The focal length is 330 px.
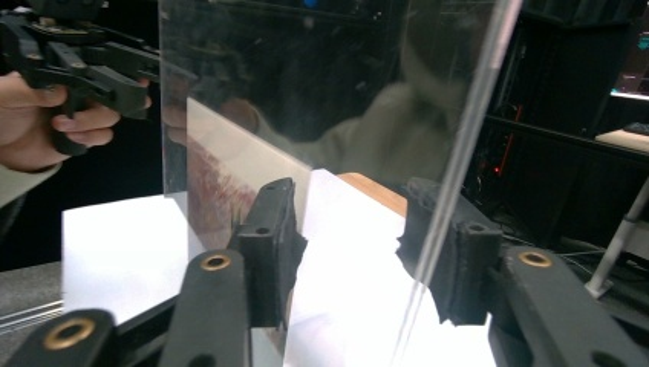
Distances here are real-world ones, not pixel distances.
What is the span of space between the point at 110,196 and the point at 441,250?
4.445 ft

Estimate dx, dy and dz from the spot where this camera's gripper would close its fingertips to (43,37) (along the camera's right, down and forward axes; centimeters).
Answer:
(-21.6, -11.4, 13.2)

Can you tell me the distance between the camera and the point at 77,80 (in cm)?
22.2

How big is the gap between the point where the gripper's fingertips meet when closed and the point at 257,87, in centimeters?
6.9

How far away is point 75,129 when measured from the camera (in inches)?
10.87

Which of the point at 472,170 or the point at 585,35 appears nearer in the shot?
the point at 585,35

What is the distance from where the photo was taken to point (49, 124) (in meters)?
0.284

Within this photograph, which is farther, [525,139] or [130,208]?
[525,139]

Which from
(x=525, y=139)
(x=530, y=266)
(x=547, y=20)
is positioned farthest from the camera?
(x=525, y=139)

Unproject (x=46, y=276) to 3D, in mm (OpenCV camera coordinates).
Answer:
(-1036, 348, 1234)

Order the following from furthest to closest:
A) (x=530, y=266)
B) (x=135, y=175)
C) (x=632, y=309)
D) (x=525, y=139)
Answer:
(x=525, y=139) → (x=632, y=309) → (x=135, y=175) → (x=530, y=266)

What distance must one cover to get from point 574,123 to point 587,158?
7.63 inches

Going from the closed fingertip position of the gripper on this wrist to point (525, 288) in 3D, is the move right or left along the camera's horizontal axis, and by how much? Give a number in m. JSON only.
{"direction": "right", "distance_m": 0.028}

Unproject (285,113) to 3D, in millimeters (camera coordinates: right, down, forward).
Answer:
(-14, -26, 124)

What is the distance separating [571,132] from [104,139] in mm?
1733

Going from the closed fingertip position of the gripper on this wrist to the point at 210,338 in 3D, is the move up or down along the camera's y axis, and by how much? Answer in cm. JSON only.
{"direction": "down", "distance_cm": 1.7}

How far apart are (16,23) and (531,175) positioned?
199.7 centimetres

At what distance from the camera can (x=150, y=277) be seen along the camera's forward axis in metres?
0.395

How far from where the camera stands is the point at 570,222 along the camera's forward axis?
1.704 metres

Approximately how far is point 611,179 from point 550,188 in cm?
28.2

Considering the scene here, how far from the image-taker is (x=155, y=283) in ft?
1.269

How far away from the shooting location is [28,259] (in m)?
1.192

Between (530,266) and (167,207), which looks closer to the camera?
(530,266)

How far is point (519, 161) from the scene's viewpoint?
5.976 feet

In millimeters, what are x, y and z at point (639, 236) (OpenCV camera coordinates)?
(1305, 220, 1369)

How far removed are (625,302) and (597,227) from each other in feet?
1.216

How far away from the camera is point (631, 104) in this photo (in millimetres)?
1324
